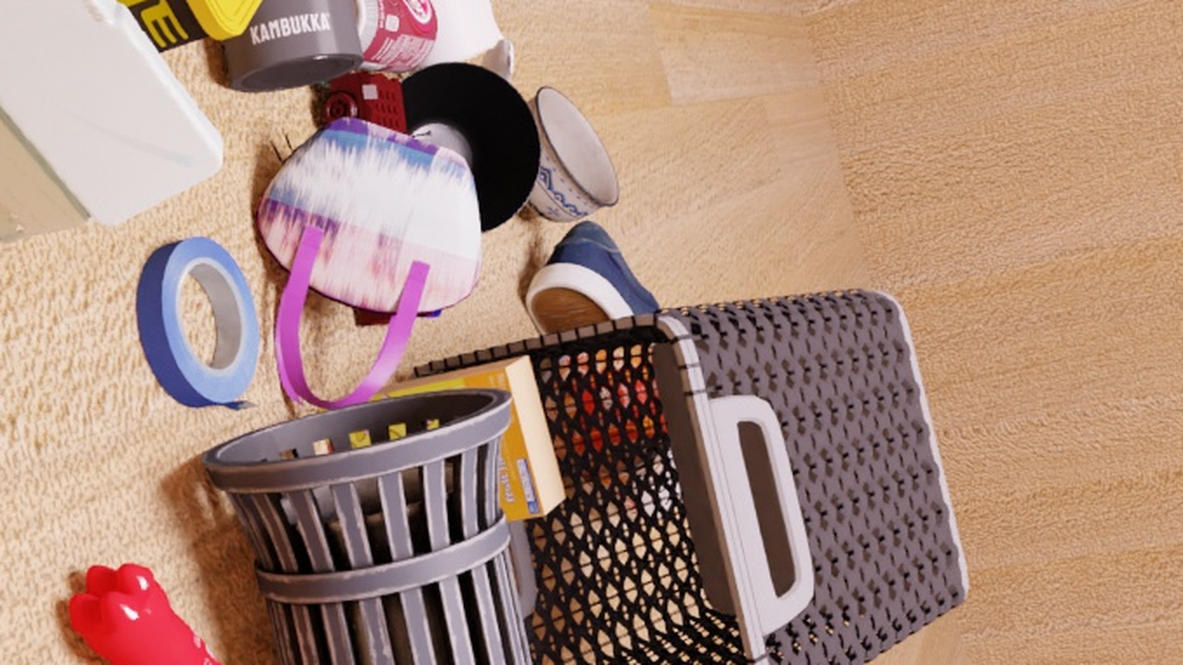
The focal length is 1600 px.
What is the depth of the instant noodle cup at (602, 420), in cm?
129.7
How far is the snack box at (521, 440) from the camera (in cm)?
96.4
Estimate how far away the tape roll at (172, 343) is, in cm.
86.4
